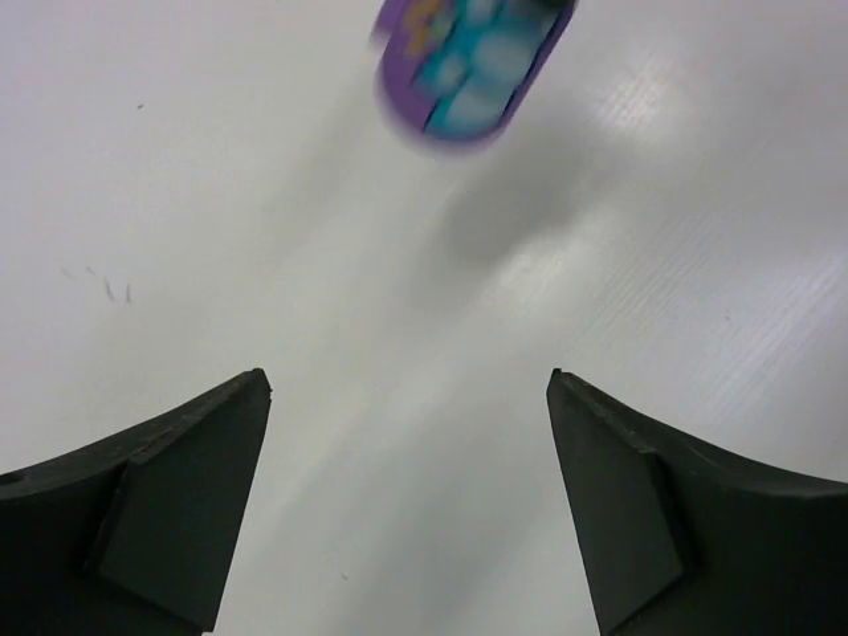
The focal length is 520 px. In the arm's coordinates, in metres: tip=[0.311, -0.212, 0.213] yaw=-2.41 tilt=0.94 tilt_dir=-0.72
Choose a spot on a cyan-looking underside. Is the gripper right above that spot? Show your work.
Cyan-looking underside: at (471, 66)
Spot straight below the gripper: (468, 362)
Gap right in the image ~ 0.022 m
Gap up in the image ~ 0.085 m
Image right, in the arm's axes = (cos(yaw), sin(yaw)) = (cos(-2.41), sin(-2.41)) = (-0.744, -0.668)
Image up, in the arm's axes = (-sin(yaw), cos(yaw)) = (0.668, -0.744)
Move = gap right * image right + gap up * image up = 0.022 * (-0.744, -0.668) + 0.085 * (0.668, -0.744) = (0.040, -0.078) m
Goal = tip + move = (0.311, -0.212) + (0.040, -0.078) = (0.351, -0.290) m
Length of the move = sqrt(0.040**2 + (-0.078)**2) = 0.088 m
Lined up (within 0.02 m)? 0.088 >= 0.02, so no
